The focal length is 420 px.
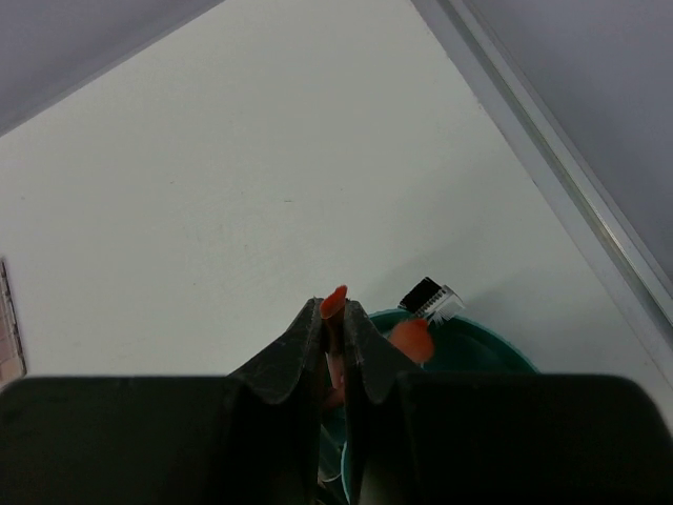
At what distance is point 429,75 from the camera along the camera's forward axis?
13.86 inches

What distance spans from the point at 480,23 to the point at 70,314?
18.22 inches

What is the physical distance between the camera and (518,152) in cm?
32.6

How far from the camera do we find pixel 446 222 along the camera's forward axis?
32.0 centimetres

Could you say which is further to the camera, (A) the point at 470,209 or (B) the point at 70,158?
(B) the point at 70,158

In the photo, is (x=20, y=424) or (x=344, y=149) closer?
(x=20, y=424)

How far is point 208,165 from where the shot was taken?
1.260 feet

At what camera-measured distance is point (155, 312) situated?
362 mm

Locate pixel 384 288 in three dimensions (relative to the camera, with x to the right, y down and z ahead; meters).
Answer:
(0.040, 0.029, 0.319)

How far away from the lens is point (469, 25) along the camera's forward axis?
37.5 centimetres

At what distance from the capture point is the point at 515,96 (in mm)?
350

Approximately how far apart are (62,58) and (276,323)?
383mm

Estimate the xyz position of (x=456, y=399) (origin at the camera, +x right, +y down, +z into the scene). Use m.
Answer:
(0.010, 0.012, 0.033)

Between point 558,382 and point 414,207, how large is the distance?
302mm

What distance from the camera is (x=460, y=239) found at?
31.4 cm

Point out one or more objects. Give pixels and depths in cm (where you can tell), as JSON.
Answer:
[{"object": "orange-pink stick", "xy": [334, 300]}, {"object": "round teal tub", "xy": [478, 339], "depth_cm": 22.5}, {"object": "metal rail", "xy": [546, 179], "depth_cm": 32.1}, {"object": "black-and-white brush", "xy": [431, 298], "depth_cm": 20.5}]

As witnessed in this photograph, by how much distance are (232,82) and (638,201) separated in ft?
1.183

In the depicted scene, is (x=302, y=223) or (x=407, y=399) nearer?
(x=407, y=399)
